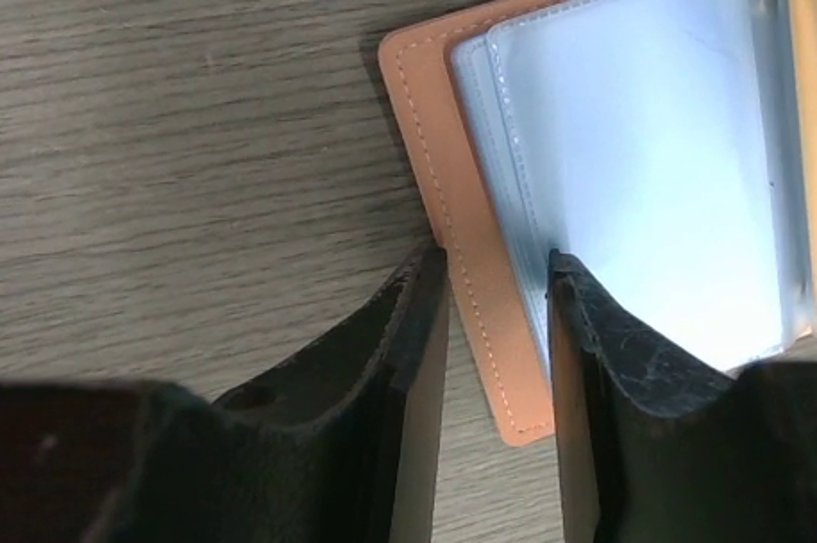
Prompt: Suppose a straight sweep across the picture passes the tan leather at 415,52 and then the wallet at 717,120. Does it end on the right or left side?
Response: right

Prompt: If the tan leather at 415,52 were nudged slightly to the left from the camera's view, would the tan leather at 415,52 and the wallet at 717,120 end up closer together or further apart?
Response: further apart

